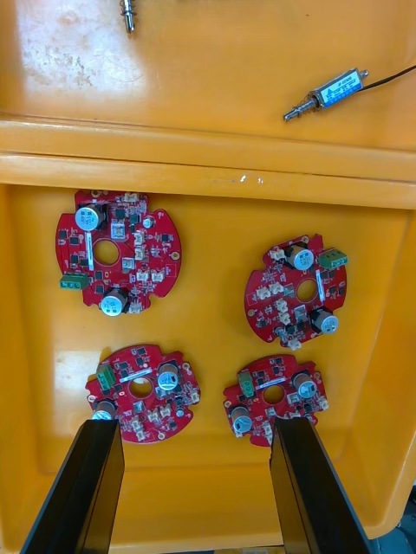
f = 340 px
Input: Does the spot at 14,59 lie farther from the camera than the spot at 27,157? Reply YES or NO.
Output: YES
Input: What is the distance between the camera and the spot at 136,492, in centimetres?
Output: The distance between the lens and the spot at 136,492 is 30.9 cm.
Input: Please compute the straight-line distance between the spot at 136,492 and the spot at 178,236. (in centimetres)
Output: A string stretched from the spot at 136,492 to the spot at 178,236 would measure 24.2 cm.
Input: What's the z-distance of the spot at 273,121 from the camera, in centimetres?
Output: The depth of the spot at 273,121 is 23.4 cm.
Input: How much distance separates the camera from the spot at 178,236, in centimetres?
Output: From the viewpoint of this photo, the spot at 178,236 is 23.9 cm away.
Input: closer one? the spot at 250,481 / the spot at 247,141
Output: Of the spot at 250,481 and the spot at 247,141, the one in front from the camera's view is the spot at 247,141.
